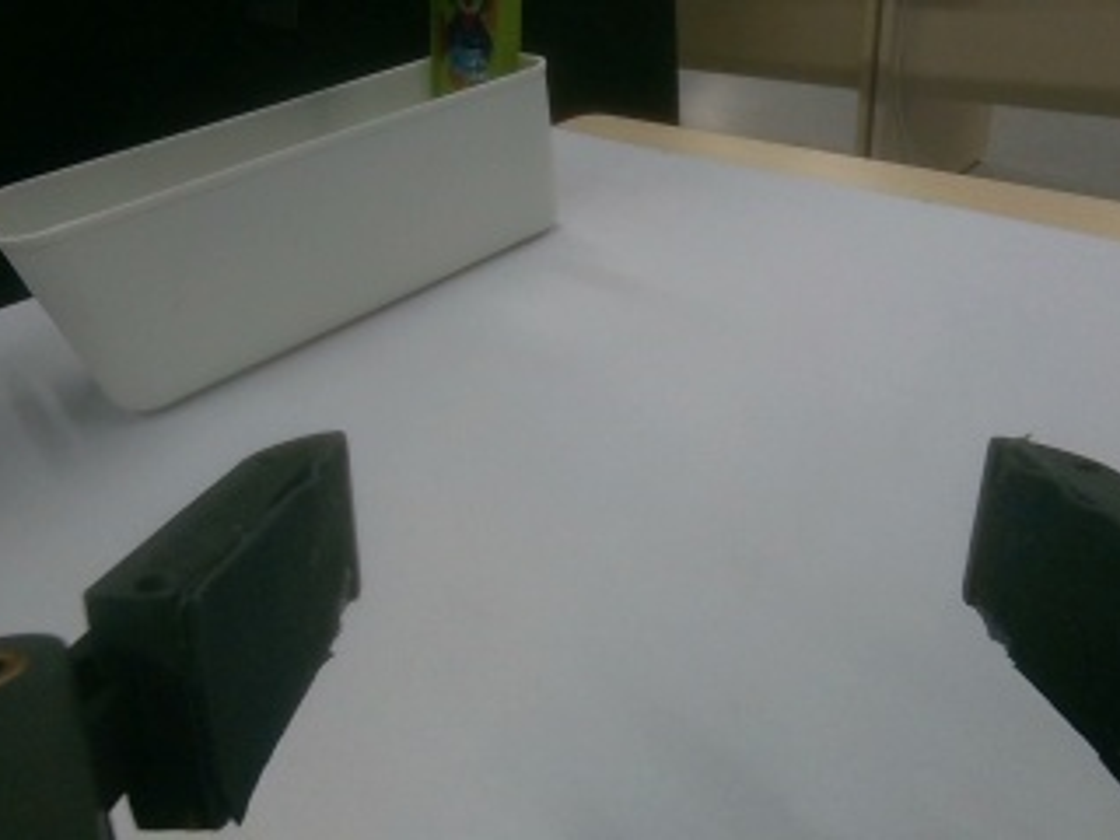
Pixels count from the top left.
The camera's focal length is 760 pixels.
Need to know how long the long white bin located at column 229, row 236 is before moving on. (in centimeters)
About 25 cm
